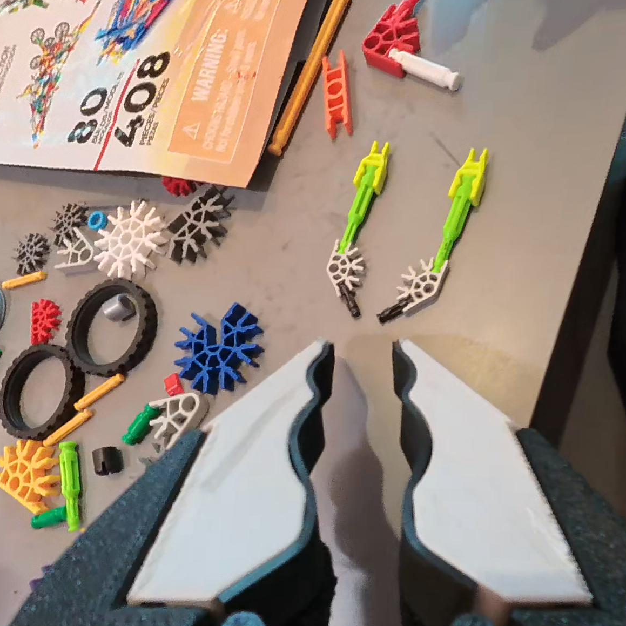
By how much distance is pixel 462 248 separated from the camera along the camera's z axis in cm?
15.7

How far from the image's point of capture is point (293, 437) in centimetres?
9.1

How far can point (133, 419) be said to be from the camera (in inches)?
7.40

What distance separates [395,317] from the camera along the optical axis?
0.513ft

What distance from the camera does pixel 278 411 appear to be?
0.100 m

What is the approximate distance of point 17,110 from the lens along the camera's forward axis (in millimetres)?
292

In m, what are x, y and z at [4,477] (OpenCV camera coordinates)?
(-0.132, 0.074, 0.198)

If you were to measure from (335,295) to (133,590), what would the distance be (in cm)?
12.4

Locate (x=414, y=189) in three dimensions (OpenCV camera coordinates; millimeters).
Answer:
(41, -46, 175)

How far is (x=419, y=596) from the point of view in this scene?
0.065 meters

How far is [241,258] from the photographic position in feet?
0.644

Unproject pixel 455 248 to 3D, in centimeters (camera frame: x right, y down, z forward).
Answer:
(5.3, -2.2, 15.8)

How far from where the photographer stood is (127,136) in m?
0.226
